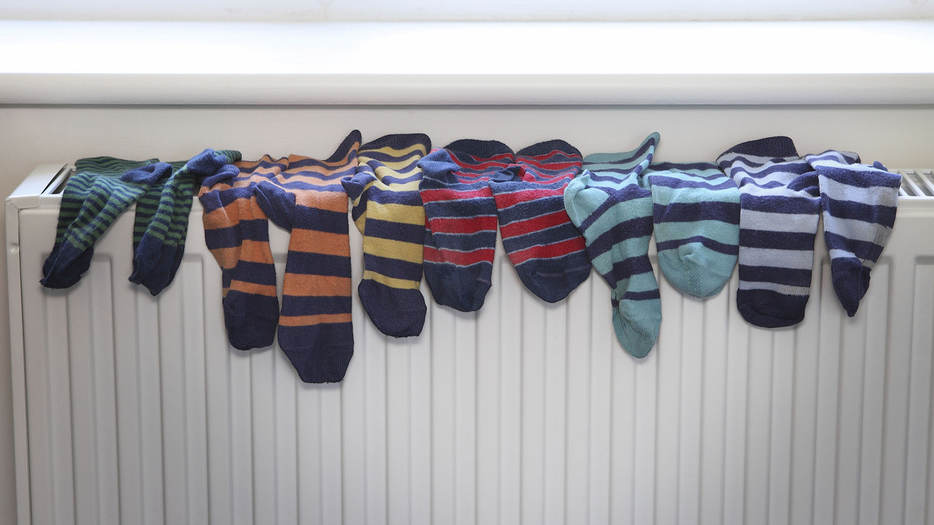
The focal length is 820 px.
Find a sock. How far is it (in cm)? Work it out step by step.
Location: (315, 261)
Edges: (313, 160), (318, 382)
Apparent span = √((318 − 313)² + (382 − 160)²) = 222 px
Actual span ≈ 18.6 cm
Depth = focal length × actual span / apparent span = 820 × 18.6 / 222 = 68.7 cm
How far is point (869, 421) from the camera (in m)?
0.701
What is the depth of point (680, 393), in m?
0.703
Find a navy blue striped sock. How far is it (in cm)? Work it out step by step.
Location: (774, 230)
Edges: (770, 138), (778, 327)
Apparent span = √((778 − 770)² + (327 − 138)²) = 189 px
Actual span ≈ 15.4 cm
Depth = focal length × actual span / apparent span = 820 × 15.4 / 189 = 66.8 cm
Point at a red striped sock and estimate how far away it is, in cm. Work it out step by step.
Location: (461, 219)
Edges: (456, 307), (467, 139)
Apparent span = √((467 − 456)² + (307 − 139)²) = 168 px
Actual span ≈ 14.0 cm
Depth = focal length × actual span / apparent span = 820 × 14.0 / 168 = 68.3 cm
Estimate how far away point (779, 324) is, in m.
0.681
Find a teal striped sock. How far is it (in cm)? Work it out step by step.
Location: (620, 238)
Edges: (605, 154), (641, 356)
Apparent span = √((641 − 605)² + (356 − 154)²) = 205 px
Actual span ≈ 16.9 cm
Depth = focal length × actual span / apparent span = 820 × 16.9 / 205 = 67.6 cm
